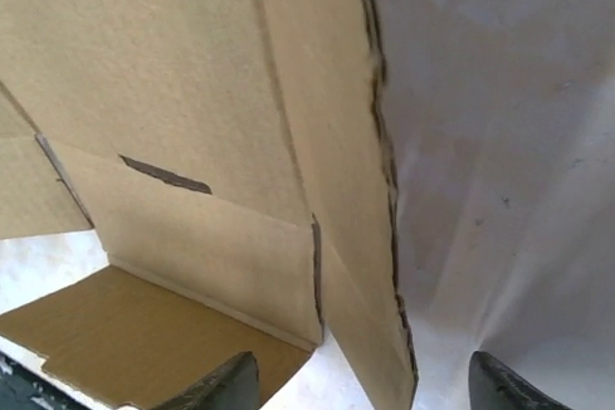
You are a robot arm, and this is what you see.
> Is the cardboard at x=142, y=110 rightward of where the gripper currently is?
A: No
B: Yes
A: No
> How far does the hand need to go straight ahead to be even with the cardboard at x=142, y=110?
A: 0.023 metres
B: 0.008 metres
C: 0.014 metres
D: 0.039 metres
D: 0.039 metres
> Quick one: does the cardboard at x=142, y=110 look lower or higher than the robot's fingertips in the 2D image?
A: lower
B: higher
B: higher
